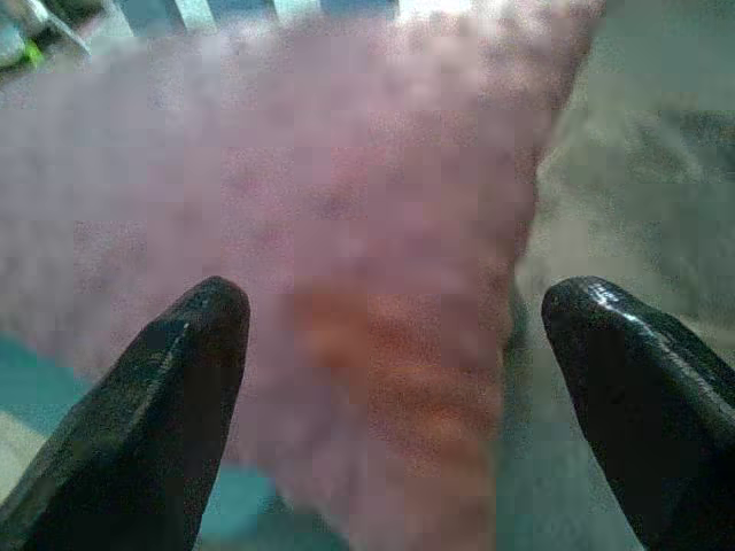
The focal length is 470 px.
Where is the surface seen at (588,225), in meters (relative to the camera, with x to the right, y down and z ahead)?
(0.281, -0.056, 0.598)

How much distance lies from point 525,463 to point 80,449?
0.469 meters

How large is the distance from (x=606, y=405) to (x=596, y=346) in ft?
0.034

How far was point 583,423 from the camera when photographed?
90 millimetres

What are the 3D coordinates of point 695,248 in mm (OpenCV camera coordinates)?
(376, -24, 537)

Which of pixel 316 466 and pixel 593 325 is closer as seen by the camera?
pixel 593 325

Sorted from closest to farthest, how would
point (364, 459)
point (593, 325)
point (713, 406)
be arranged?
point (713, 406), point (593, 325), point (364, 459)

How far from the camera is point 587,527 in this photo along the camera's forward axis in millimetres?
409

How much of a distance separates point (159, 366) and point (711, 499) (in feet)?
0.246

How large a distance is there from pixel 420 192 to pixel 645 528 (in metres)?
0.104

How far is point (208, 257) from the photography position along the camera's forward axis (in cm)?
14.1

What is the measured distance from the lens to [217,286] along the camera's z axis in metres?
0.091

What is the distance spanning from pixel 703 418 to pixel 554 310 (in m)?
0.040

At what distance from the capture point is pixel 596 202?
2.016 feet

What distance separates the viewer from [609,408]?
0.081 m

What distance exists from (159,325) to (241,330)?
0.068ft

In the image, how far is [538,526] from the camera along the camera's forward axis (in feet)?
1.377

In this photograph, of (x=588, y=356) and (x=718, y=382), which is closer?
(x=718, y=382)

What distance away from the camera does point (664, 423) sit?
67mm

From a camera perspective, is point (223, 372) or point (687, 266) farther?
point (687, 266)

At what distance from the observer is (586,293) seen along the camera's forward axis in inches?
3.48

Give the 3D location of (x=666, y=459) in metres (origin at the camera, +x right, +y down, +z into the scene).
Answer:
(0.043, 0.027, 0.067)

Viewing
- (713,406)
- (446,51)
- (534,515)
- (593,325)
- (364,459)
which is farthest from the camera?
(534,515)
